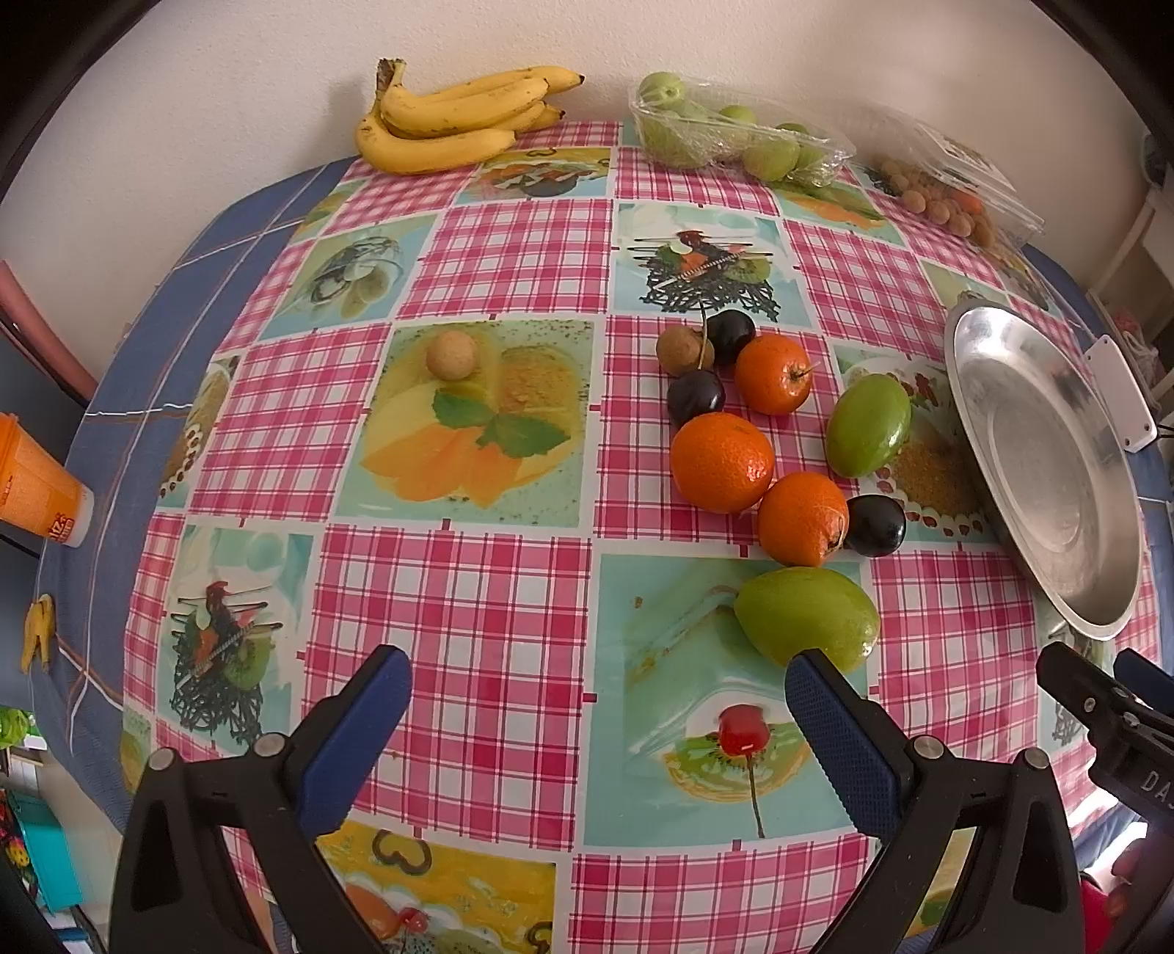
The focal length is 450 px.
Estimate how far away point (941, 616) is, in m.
0.16
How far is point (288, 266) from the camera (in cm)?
26.7
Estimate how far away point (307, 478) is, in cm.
19.5
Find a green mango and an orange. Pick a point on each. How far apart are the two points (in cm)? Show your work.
Green mango: pixel (870, 419), depth ≈ 16.5 cm
Orange: pixel (719, 459), depth ≈ 15.6 cm
Gap across the image ≈ 7.7 cm
Depth gap = 16.5 - 15.6 = 0.9 cm
Distance = √(gap across the image² + depth gap²) = √(7.7² + 0.9²) = 7.8 cm
